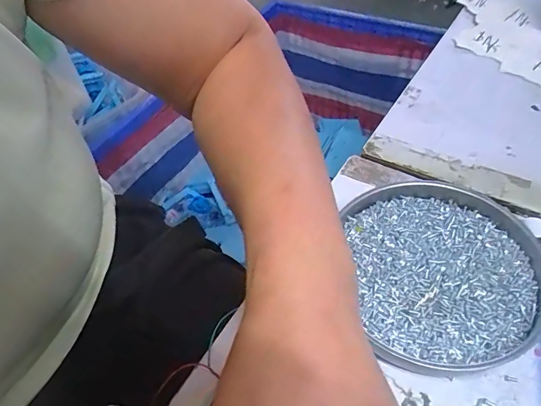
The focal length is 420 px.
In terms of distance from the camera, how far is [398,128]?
0.374 metres

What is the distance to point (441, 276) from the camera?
0.275 metres

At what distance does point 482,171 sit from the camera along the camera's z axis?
1.100ft

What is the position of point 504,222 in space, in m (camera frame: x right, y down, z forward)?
(0.166, 0.014, 0.286)

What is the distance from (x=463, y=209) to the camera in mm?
300

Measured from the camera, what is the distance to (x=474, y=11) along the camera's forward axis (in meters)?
0.517

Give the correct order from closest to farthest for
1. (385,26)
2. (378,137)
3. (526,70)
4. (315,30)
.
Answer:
(378,137)
(526,70)
(385,26)
(315,30)

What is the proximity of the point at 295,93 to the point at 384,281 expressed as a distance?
0.140m

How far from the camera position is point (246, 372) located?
0.492ft

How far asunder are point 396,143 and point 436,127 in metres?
0.043

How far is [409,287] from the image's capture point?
0.894ft

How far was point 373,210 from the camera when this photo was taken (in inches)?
12.08

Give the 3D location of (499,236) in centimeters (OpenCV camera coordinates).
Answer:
(15.9, 2.3, 28.2)

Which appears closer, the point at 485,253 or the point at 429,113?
the point at 485,253

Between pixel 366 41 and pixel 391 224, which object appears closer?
pixel 391 224

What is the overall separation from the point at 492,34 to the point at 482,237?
0.306 metres

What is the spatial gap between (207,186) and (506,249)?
31.64 inches

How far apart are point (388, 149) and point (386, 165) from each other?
0.017 meters

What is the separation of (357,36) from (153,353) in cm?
96.3

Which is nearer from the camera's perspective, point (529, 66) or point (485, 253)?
point (485, 253)

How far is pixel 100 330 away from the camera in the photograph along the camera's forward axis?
13.19 inches

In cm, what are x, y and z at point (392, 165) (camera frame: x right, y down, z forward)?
(10.5, -3.2, 35.0)

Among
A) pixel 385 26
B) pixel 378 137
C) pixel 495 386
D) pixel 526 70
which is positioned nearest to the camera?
pixel 495 386
